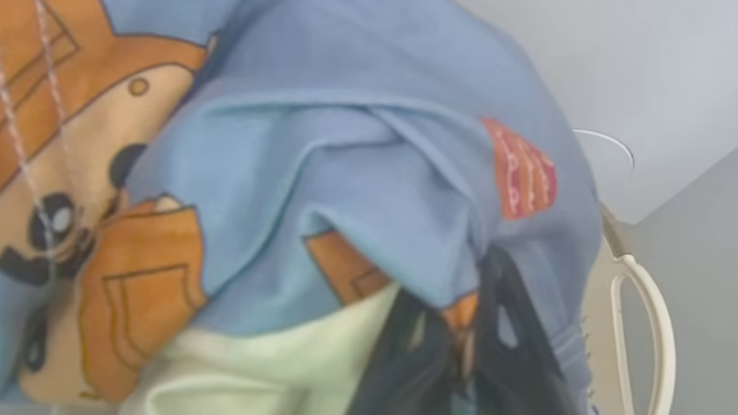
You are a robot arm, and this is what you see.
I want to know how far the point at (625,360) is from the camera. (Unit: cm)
35.1

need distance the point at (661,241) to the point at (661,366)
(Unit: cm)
26.5

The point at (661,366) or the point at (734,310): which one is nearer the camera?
point at (661,366)

